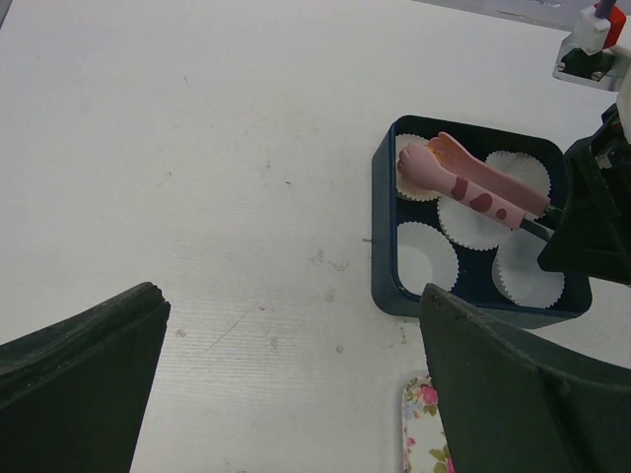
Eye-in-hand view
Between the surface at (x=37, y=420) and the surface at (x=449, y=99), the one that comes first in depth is the surface at (x=37, y=420).
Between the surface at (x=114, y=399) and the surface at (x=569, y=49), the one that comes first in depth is the surface at (x=114, y=399).
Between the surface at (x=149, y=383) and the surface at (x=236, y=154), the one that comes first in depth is the surface at (x=149, y=383).
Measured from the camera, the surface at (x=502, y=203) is 385 millimetres away.
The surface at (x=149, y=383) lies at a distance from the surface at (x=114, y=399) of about 26 millimetres.
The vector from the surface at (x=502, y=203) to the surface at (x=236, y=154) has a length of 256 millimetres.
